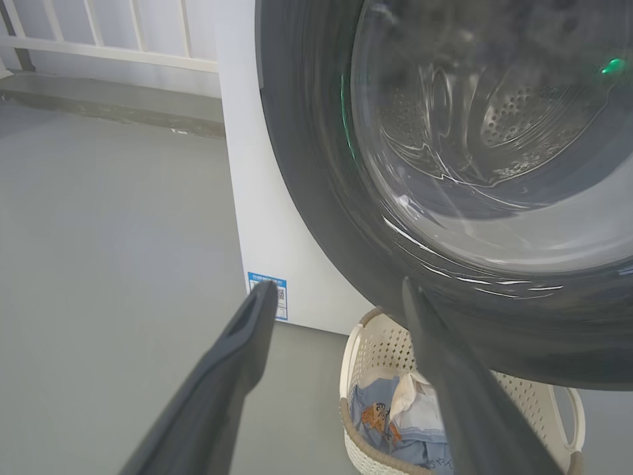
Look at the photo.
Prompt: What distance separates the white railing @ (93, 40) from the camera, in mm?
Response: 1165 millimeters.

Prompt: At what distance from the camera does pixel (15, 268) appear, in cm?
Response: 69.7 centimeters.

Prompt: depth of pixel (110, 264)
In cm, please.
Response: 71.7 centimeters.

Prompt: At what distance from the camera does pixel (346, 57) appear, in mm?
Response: 300 millimeters.

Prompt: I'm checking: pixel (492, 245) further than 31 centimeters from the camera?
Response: Yes.

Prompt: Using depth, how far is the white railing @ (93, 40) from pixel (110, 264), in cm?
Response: 94.5 centimeters.

